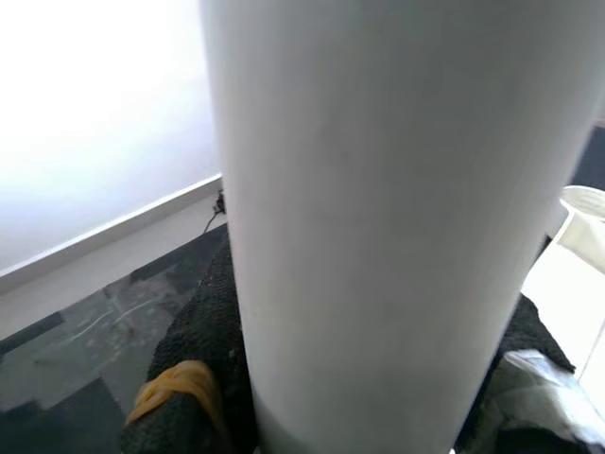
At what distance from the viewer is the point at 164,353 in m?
0.061

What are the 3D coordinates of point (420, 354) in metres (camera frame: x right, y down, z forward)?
(0.017, 0.019, 0.056)

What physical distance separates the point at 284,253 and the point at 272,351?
16 mm

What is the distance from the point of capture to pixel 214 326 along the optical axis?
0.062 metres

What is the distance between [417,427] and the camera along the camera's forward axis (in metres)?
0.060

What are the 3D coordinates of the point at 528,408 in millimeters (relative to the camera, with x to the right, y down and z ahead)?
(33, 27, 56)

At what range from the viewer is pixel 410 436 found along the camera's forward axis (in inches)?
2.36

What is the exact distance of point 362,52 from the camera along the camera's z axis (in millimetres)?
44

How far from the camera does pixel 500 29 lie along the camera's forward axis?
4.2cm

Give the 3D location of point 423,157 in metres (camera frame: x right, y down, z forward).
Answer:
(0.015, -0.008, 0.046)

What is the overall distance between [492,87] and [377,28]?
0.015 metres

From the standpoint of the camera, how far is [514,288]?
57 mm

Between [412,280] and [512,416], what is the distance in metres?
0.027

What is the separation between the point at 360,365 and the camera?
0.056 meters

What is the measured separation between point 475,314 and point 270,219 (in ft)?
0.107

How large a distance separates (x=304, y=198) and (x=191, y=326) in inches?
1.17

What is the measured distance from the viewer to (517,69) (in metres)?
0.043

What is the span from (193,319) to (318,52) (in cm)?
4.5
